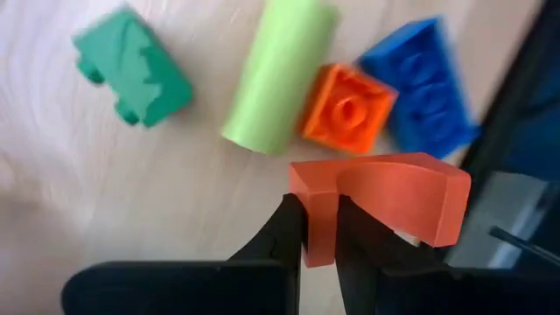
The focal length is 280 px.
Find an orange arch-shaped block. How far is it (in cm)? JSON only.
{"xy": [409, 188], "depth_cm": 11.6}
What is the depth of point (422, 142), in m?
0.14
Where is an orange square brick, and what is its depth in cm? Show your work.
Location: (353, 100)
Opposite edges: (335, 148), (362, 73)
Apparent size = √((362 - 335)² + (148 - 73)²) = 80 px
Actual size ≈ 3.3 cm
Distance from the camera = focal length × actual size / apparent size = 280 × 3.3 / 80 = 11.6 cm
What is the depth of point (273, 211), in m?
0.15
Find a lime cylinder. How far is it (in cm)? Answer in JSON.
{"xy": [298, 21], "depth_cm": 10.0}
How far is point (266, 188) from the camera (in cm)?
14.6
